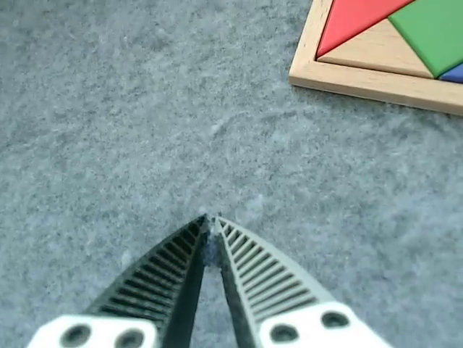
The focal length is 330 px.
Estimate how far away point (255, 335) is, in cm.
7.5
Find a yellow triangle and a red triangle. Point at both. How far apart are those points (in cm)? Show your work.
Yellow triangle: at (380, 48), depth ≈ 14.5 cm
Red triangle: at (351, 17), depth ≈ 15.3 cm
Difference across the image ≈ 2.0 cm
Depth difference = 15.3 - 14.5 = 0.8 cm
Straight-line distance = sqrt(difference across the image^2 + depth difference^2) = sqrt(2.0^2 + 0.8^2) = 2.2 cm
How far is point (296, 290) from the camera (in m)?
0.087
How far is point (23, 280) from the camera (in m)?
0.180
